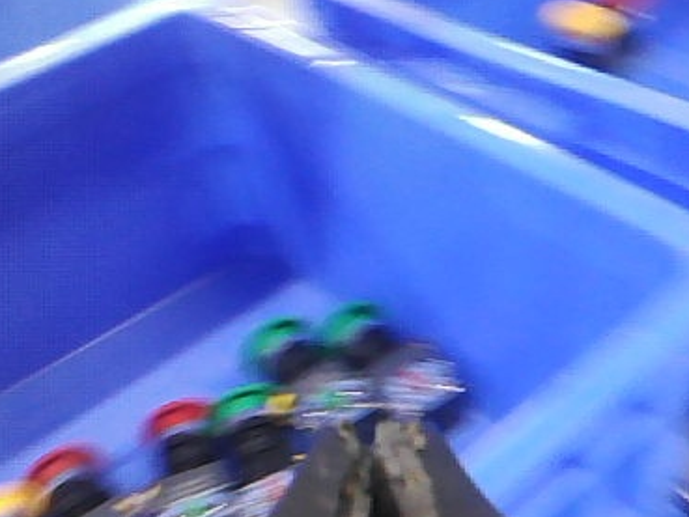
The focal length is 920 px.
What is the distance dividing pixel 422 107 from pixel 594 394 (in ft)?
0.514

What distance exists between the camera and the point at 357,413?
415 mm

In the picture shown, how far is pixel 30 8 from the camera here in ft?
2.129

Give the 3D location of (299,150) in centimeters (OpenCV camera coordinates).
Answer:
(-2.2, -5.3, 45.2)

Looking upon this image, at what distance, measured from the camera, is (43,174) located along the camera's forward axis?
45.3 cm

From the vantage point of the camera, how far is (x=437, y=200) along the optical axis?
1.245ft

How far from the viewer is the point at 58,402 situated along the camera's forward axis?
1.592ft

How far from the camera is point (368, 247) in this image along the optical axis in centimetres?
44.6

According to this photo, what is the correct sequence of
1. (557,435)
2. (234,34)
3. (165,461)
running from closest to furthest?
(557,435) → (165,461) → (234,34)

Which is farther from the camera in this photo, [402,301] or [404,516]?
[402,301]

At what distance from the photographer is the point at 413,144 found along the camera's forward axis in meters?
0.372

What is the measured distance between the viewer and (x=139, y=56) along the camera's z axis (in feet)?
1.512

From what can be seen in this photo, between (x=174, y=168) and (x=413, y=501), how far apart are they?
428 millimetres

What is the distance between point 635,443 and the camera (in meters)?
0.278

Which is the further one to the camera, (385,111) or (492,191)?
(385,111)

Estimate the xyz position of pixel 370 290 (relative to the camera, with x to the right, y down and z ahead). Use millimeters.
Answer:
(13, 16, 468)

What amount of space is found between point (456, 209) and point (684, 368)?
0.126 m

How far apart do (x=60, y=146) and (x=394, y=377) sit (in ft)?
0.644

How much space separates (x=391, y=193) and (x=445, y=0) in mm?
176

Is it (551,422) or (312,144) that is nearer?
(551,422)

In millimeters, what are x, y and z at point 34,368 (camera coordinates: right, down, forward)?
(-166, 59, 498)

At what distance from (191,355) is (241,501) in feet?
0.413

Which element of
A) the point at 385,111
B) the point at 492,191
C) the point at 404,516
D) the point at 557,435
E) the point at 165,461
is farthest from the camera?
the point at 165,461
